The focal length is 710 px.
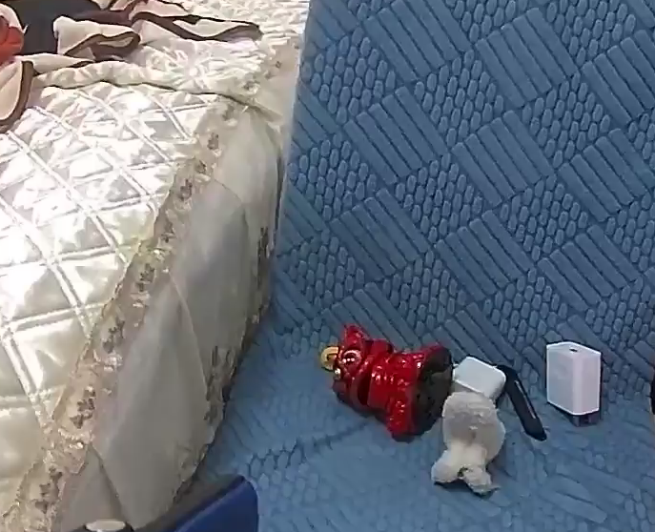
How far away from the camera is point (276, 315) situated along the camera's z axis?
659mm

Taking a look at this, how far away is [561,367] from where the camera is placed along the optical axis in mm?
594

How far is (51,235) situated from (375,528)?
299mm

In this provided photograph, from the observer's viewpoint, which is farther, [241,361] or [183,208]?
[241,361]

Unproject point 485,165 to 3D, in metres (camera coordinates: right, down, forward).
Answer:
(0.129, -0.085, 0.580)

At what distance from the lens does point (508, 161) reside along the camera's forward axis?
576 millimetres

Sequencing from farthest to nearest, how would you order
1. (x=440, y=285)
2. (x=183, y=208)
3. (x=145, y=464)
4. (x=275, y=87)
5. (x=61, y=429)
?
(x=275, y=87) → (x=440, y=285) → (x=183, y=208) → (x=145, y=464) → (x=61, y=429)

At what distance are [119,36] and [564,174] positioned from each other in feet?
1.82

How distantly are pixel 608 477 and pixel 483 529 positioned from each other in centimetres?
13.0

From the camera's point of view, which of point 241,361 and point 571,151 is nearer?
point 571,151

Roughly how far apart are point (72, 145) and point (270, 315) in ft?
0.78

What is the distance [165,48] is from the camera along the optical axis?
866 millimetres

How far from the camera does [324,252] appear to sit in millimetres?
630

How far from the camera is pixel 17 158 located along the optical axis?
1.828 ft

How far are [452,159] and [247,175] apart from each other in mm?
185

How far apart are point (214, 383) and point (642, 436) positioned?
373mm

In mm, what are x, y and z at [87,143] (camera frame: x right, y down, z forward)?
(-209, -105, 584)

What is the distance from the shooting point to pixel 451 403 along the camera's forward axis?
1.589 ft

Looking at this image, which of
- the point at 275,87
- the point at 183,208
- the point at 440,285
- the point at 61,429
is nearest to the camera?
the point at 61,429

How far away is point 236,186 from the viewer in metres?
0.62

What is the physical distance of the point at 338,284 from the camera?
2.091 ft

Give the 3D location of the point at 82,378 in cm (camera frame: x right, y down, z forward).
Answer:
(-13.7, 5.8, 37.6)

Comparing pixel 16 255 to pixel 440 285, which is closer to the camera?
pixel 16 255
